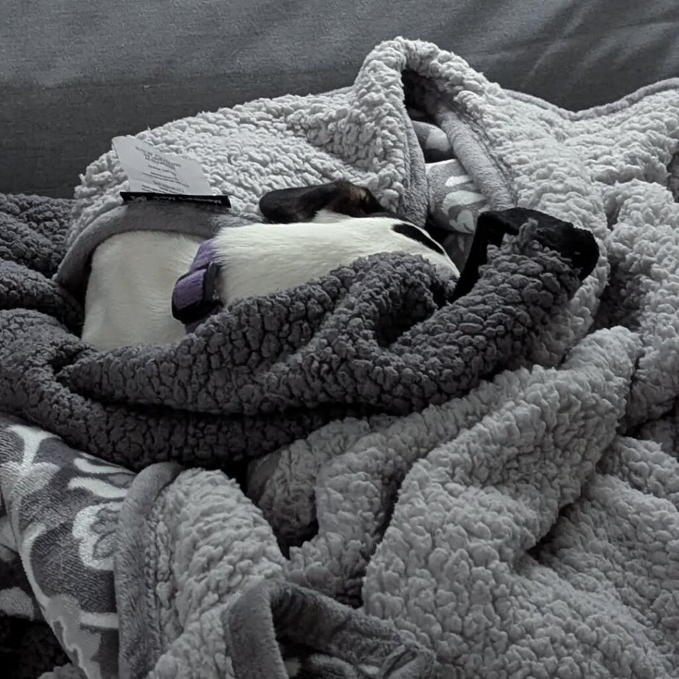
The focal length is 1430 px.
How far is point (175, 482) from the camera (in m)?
0.76
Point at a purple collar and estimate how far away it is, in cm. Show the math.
Location: (197, 289)
Endpoints: (187, 331), (212, 238)
Size in pixels = √((212 − 187)² + (331 − 238)²) = 96 px
Actual size ≈ 5.7 cm
Distance from the camera = focal length × actual size ÷ size in pixels = 1430 × 5.7 ÷ 96 = 84.9 cm
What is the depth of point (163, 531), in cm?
73.5
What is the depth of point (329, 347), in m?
0.77
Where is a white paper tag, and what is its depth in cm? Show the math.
Location: (159, 169)
Endpoints: (113, 148), (211, 191)
Size in pixels = √((211 − 113)² + (191 − 148)²) = 107 px
Actual size ≈ 6.9 cm
Distance from the camera = focal length × actual size ÷ size in pixels = 1430 × 6.9 ÷ 107 = 92.2 cm
